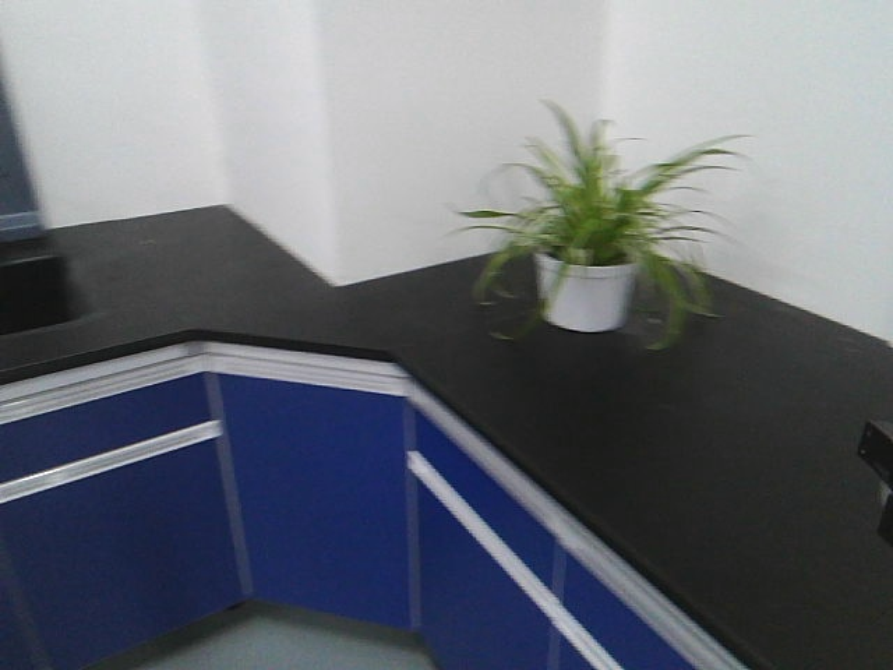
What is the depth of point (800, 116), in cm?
121.6
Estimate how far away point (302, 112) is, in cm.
138.4
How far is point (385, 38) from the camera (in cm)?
124.2
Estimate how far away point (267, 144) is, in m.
1.617
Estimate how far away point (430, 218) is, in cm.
143.3
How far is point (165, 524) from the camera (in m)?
1.363
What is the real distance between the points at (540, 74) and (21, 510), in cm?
129.2
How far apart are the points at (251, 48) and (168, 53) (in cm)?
29.0
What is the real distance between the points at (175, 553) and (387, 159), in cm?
90.0
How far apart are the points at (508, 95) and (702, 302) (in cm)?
57.4
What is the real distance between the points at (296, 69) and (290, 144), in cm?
16.9
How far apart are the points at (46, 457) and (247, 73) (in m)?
0.965
